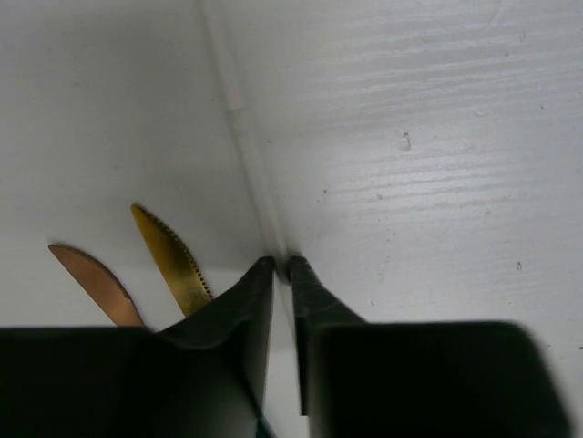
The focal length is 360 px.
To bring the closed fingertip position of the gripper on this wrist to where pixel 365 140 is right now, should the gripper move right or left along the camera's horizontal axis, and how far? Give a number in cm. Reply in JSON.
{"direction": "right", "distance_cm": 3.1}

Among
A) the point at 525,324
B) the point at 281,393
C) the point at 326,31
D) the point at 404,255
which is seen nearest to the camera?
the point at 326,31

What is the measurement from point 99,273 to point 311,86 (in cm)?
11.5

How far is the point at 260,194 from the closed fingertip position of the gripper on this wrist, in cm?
3.2

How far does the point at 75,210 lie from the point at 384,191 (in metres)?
0.118

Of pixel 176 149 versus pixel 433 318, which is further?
pixel 433 318

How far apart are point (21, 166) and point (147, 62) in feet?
0.204

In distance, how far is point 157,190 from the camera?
13.2 centimetres

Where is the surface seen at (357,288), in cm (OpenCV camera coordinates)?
(2.8, 2.8, 15.7)

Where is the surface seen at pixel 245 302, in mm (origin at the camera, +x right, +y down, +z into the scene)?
(-13, 20, 93)

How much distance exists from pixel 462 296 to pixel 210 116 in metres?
0.131

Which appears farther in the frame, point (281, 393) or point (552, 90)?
point (281, 393)

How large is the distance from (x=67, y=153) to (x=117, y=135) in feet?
0.067

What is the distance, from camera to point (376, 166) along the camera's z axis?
12.8 cm

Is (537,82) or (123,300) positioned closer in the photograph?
(537,82)

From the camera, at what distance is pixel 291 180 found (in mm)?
130

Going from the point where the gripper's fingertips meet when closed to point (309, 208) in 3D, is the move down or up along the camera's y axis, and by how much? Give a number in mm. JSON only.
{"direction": "up", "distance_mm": 22}

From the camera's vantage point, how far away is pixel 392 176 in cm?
13.0

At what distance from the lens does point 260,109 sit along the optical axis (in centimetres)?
11.7

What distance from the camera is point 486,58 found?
4.32 inches

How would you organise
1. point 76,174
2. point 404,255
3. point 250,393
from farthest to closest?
1. point 404,255
2. point 76,174
3. point 250,393

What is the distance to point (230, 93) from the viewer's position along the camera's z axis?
0.114m

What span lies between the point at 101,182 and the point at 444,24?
0.126 metres

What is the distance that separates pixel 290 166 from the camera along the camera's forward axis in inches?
5.02

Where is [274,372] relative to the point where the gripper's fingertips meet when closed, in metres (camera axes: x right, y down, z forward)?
(-0.004, 0.061, 0.035)

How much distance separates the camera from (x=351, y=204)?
5.34 inches

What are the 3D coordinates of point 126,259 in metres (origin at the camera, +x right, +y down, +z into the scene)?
(-0.070, 0.015, 0.148)
